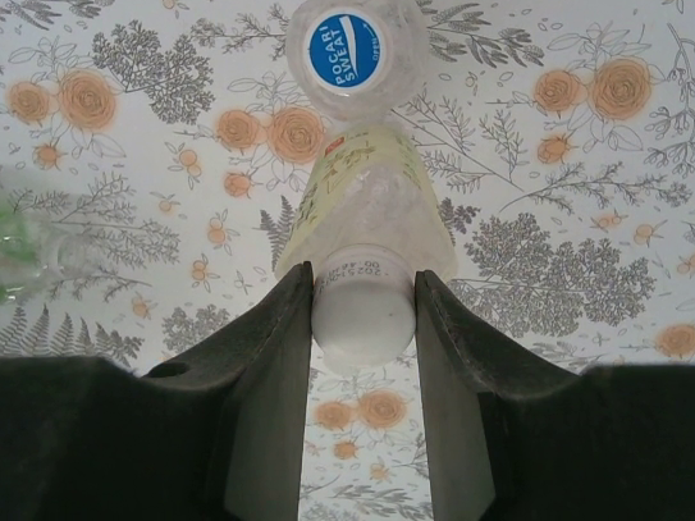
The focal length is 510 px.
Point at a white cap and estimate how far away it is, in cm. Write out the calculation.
Position in the image: (364, 316)
Opposite edges: (364, 245), (364, 366)
Apparent size = 366 - 245 = 121 px
Physical size ≈ 3.4 cm
Distance = focal length · physical size / apparent size = 510 · 3.4 / 121 = 14.3 cm
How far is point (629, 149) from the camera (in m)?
0.339
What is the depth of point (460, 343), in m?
0.088
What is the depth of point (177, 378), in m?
0.069
